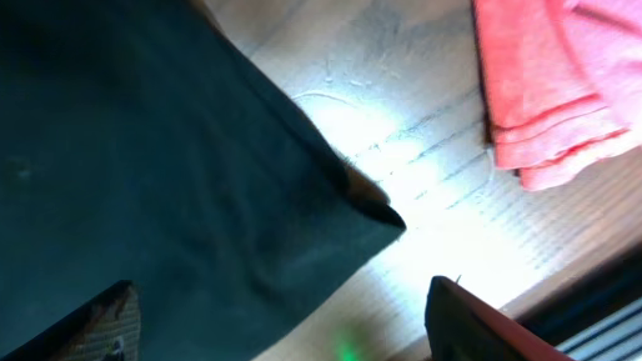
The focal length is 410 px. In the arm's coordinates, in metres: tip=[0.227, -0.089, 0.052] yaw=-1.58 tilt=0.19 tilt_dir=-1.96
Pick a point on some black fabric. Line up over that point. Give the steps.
Black fabric: at (104, 158)
Spot straight below the gripper: (250, 173)
Error right in the image ≈ -0.050 m
Error up in the image ≈ 0.012 m
Image right, in the arm's axes = (cos(yaw), sin(yaw)) = (cos(-1.58), sin(-1.58)) = (-0.009, -1.000)
Image up, in the arm's axes = (-sin(yaw), cos(yaw)) = (1.000, -0.009)
Move = error right × image right + error up × image up = -0.050 × (-0.009, -1.000) + 0.012 × (1.000, -0.009) = (0.012, 0.050) m
New position = tip + move = (0.227, -0.089) + (0.012, 0.050) = (0.239, -0.039) m
Distance to move = √(0.012² + 0.050²) = 0.051 m
Lined up before moving (within 0.02 m)? 0.051 ≥ 0.02, so no
